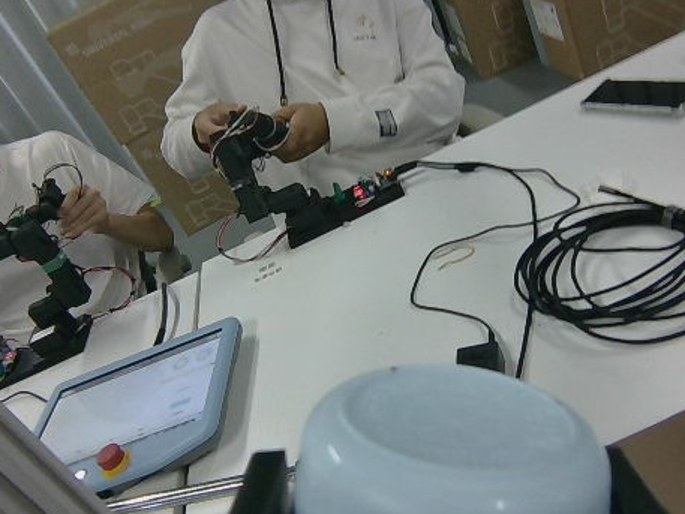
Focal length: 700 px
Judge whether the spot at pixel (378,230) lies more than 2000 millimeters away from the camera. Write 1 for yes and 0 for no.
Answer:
0
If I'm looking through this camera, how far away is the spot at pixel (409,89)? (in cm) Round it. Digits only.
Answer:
133
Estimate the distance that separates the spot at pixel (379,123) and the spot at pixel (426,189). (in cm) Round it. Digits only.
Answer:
28
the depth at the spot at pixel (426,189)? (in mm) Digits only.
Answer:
1047
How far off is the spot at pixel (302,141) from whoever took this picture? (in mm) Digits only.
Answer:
1214
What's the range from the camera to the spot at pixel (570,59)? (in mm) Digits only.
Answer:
2580
